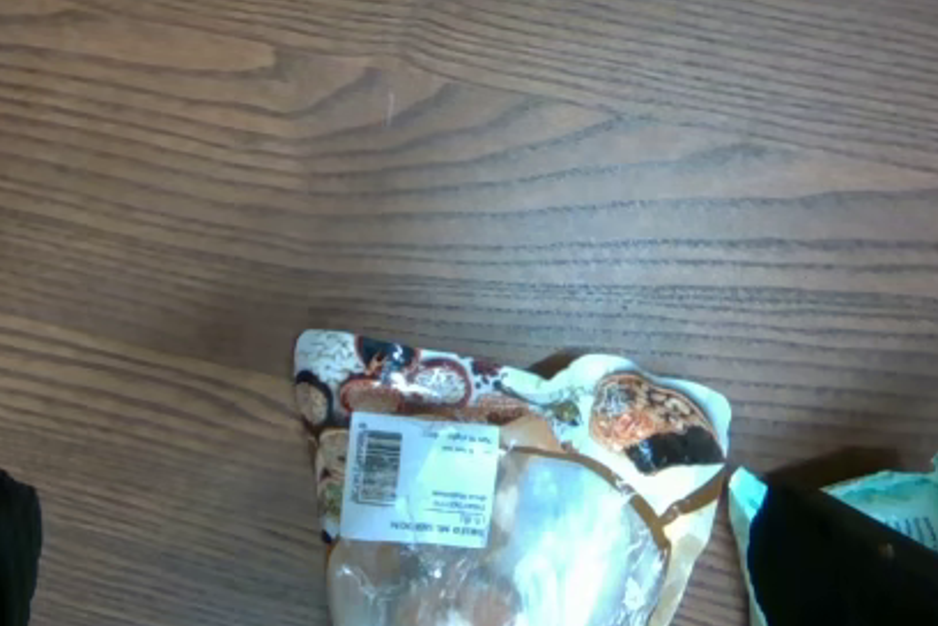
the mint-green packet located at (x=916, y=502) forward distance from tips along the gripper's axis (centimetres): 10.6
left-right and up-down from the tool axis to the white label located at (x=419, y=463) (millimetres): 11 to the right, then 96 down
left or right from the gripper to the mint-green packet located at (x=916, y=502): right
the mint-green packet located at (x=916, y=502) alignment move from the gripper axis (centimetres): 17.0 to the right, then 10.5 down
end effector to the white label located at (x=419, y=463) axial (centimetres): 11.4
